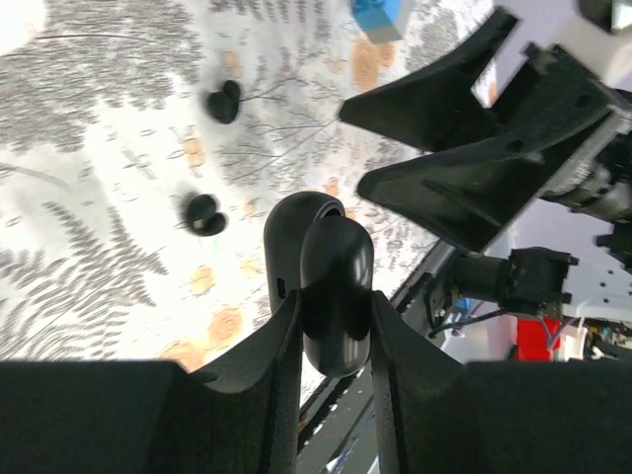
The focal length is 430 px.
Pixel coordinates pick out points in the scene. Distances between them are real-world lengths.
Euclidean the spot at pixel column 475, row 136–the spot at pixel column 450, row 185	2.7 inches
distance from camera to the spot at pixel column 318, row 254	5.0 inches
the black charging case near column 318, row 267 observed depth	5.0 inches
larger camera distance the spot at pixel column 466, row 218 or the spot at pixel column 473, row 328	The spot at pixel column 473, row 328
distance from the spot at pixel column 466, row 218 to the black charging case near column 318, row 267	5.2 inches
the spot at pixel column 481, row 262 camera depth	22.1 inches
